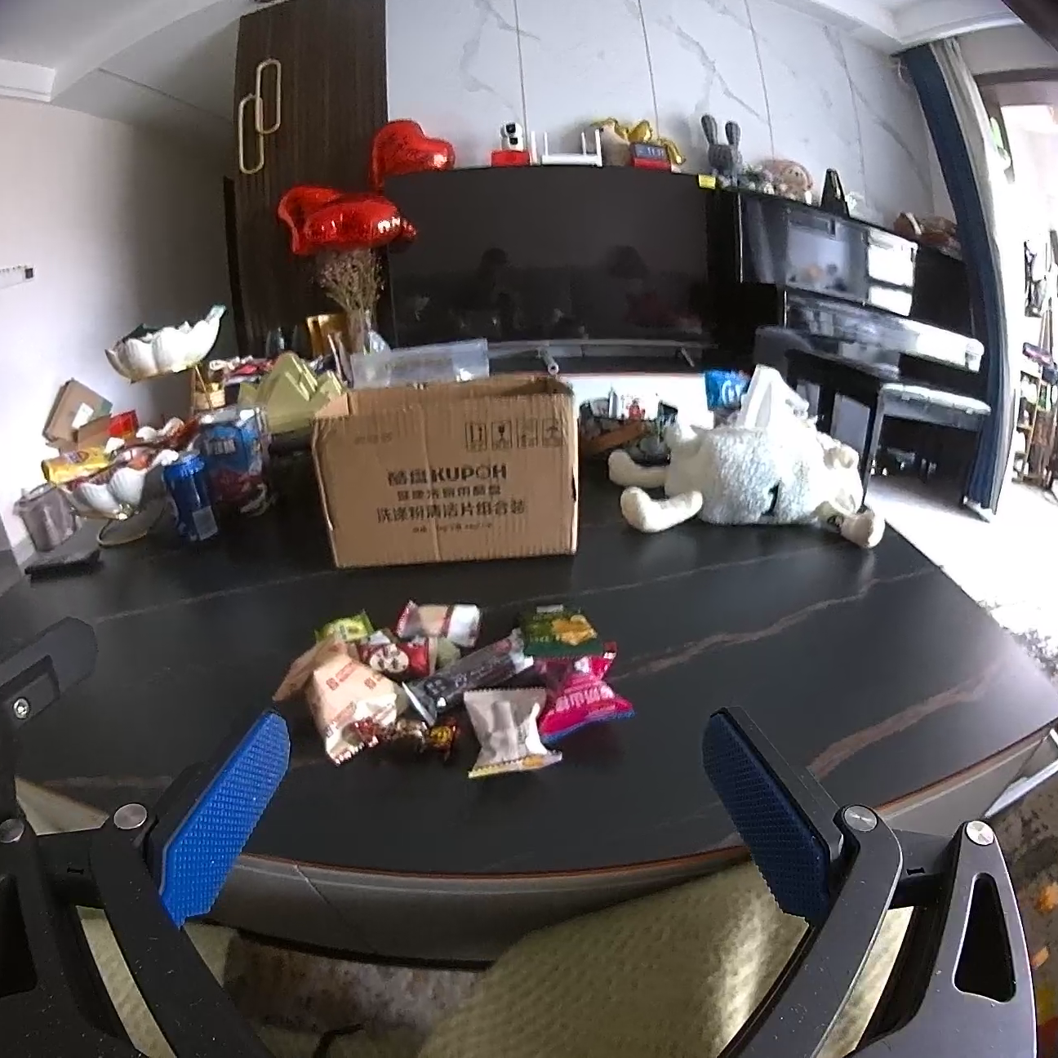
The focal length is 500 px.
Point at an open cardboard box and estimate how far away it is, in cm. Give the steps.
Location: (448, 471)
Opposite edges: (316, 479), (578, 463)
Span in the image = sqrt((578 - 316)^2 + (479 - 463)^2) = 262 px
Physical span: about 23.4 cm
Distance from the camera = focal length * physical span / span in the image = 500 * 23.4 / 262 = 44.7 cm
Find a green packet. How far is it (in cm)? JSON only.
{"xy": [558, 630], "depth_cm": 33.2}
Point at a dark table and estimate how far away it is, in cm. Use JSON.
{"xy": [815, 651], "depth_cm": 33.2}
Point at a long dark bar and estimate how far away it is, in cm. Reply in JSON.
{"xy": [468, 679], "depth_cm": 32.2}
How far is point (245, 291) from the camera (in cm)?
168.1
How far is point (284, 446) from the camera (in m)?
0.611
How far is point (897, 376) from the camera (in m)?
1.309
